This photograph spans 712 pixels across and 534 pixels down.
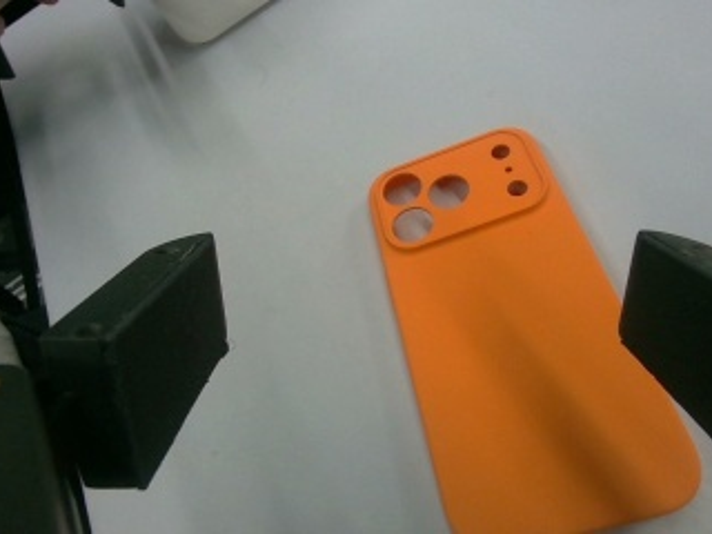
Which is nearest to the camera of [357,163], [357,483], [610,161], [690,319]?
[690,319]

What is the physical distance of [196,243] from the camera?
79 millimetres

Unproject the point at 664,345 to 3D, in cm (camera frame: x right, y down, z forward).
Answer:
(5.3, 1.4, 8.0)

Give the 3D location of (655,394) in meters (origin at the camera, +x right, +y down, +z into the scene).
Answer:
(0.089, 0.038, 0.137)

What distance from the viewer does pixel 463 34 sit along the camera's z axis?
0.256 metres

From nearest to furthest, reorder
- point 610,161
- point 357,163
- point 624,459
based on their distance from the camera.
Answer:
1. point 624,459
2. point 610,161
3. point 357,163

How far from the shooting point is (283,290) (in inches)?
8.56

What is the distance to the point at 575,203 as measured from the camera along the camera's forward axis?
187mm

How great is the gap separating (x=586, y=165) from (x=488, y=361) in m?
0.096

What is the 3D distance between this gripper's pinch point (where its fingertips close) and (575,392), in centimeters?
7.0

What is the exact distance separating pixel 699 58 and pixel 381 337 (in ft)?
0.595

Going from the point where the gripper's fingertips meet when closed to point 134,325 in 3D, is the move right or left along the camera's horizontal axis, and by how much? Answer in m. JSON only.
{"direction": "left", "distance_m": 0.042}

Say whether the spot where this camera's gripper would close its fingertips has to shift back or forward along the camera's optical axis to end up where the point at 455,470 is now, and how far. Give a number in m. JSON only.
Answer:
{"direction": "forward", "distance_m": 0.036}

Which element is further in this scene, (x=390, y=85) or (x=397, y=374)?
(x=390, y=85)

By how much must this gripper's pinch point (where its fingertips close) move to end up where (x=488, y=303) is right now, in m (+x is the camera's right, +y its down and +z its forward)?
(0.030, 0.007, 0.057)

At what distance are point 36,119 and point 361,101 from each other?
10.29 inches

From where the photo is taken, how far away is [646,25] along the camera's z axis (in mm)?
216

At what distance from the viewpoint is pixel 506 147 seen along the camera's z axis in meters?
0.197

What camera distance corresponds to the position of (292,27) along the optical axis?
313 mm

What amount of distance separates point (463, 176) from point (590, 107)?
0.225ft

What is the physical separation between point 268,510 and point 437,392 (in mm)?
75

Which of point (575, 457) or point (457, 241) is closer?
point (575, 457)

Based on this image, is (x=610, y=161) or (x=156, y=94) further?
(x=156, y=94)

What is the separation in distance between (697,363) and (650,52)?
0.193 meters

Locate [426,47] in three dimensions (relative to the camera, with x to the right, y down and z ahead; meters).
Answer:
(0.038, -0.120, 0.261)

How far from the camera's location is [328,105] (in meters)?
0.266

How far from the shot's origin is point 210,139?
11.32 inches
